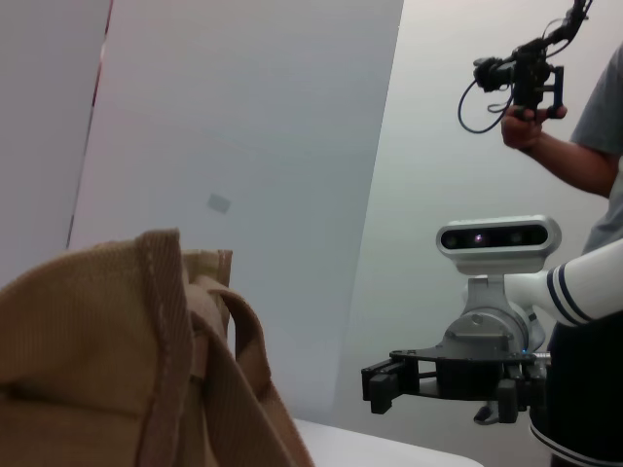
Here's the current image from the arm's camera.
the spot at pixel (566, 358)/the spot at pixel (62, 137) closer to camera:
The spot at pixel (62, 137)
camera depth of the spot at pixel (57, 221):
0.811 meters
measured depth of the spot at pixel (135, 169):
0.831 meters
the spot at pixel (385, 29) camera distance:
0.818 meters
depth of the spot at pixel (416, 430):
2.158 meters
